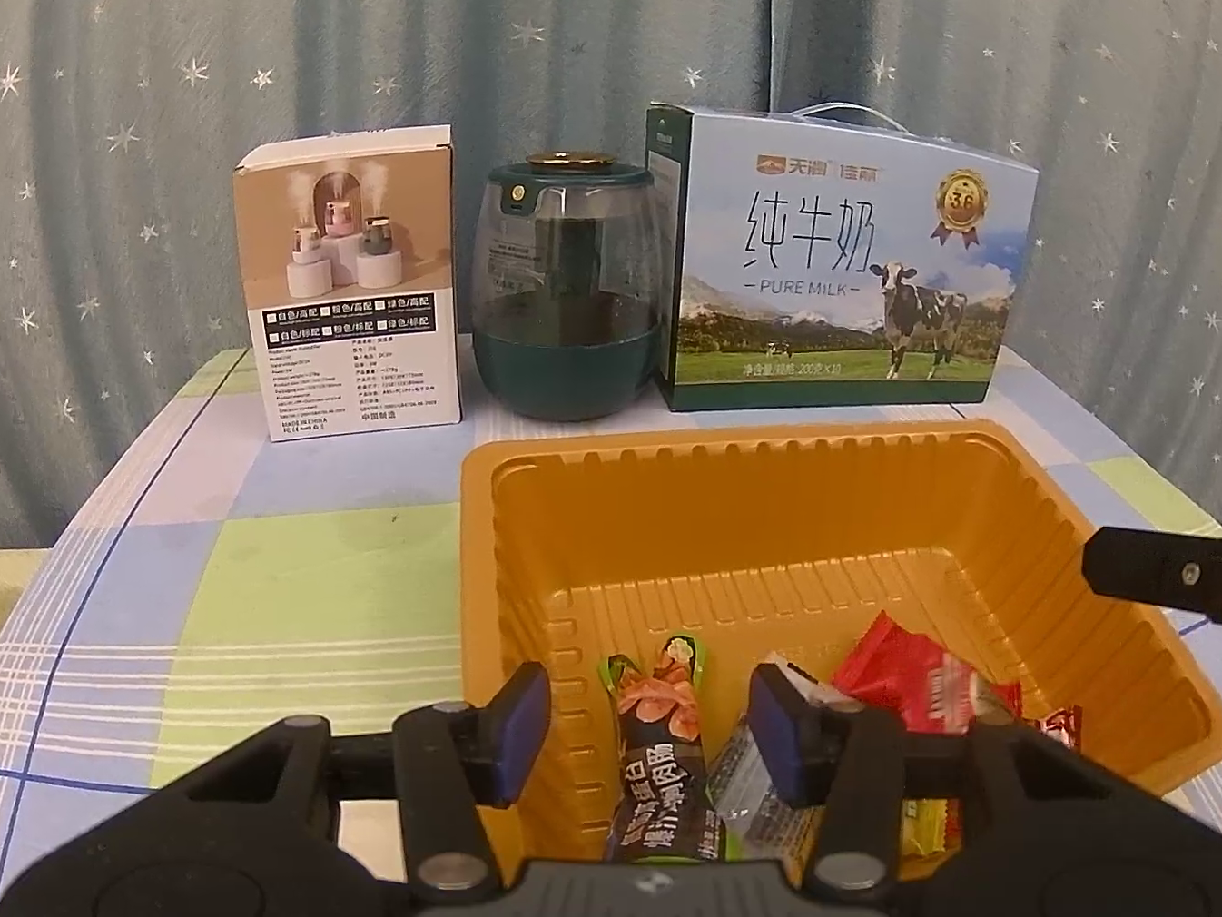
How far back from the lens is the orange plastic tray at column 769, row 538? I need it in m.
The orange plastic tray at column 769, row 538 sits 0.315 meters from the camera.
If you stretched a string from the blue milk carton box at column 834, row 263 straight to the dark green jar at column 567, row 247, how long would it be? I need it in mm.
The dark green jar at column 567, row 247 lies at a distance from the blue milk carton box at column 834, row 263 of about 176 millimeters.
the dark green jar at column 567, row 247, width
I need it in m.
The width of the dark green jar at column 567, row 247 is 0.116 meters.
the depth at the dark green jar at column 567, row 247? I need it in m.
The estimated depth of the dark green jar at column 567, row 247 from the camera is 0.367 meters.
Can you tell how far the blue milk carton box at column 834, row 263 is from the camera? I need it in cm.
The camera is separated from the blue milk carton box at column 834, row 263 by 41.6 centimeters.
